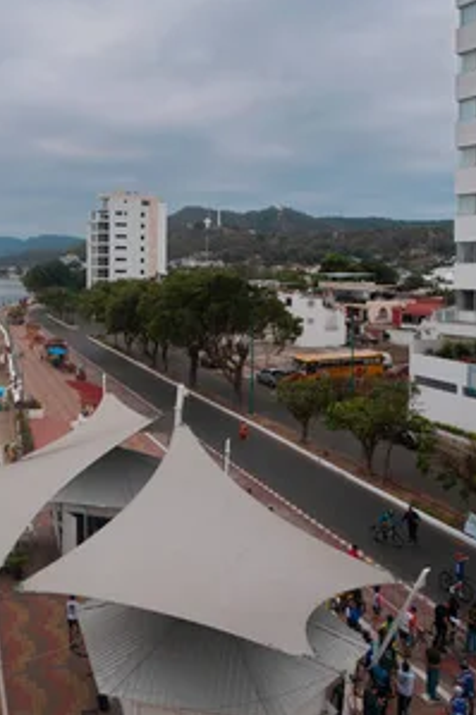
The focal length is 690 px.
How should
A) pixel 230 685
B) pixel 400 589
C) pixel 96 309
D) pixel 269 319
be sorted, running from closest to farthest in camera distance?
pixel 230 685 < pixel 400 589 < pixel 269 319 < pixel 96 309

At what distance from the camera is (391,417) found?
2331cm

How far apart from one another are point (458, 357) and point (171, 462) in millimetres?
24177

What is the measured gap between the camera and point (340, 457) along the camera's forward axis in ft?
96.3

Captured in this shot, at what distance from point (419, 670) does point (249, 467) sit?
13505 mm

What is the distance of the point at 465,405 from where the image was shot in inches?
1235

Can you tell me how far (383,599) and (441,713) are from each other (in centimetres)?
408

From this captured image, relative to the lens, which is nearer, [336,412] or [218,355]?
[336,412]

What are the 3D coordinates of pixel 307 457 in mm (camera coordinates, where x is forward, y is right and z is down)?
(29068, 2630, 3926)

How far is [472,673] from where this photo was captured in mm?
12993

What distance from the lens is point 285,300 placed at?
201 feet

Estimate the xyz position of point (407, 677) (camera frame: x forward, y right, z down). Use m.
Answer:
(12.43, 2.68, 5.18)

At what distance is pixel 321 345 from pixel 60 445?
43.8m

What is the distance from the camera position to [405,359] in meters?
55.7

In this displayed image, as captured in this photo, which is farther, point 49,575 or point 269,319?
point 269,319

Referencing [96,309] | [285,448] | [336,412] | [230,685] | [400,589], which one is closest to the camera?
[230,685]

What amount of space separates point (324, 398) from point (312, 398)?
0.45 metres

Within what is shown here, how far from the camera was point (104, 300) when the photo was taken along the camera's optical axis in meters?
61.8

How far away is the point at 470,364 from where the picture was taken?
31.4 metres

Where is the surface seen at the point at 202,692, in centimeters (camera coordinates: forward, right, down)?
(984, -55, 446)

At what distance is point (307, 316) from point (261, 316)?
70.5ft

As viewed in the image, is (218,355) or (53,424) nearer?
(53,424)

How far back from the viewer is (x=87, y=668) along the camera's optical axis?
13.2 meters
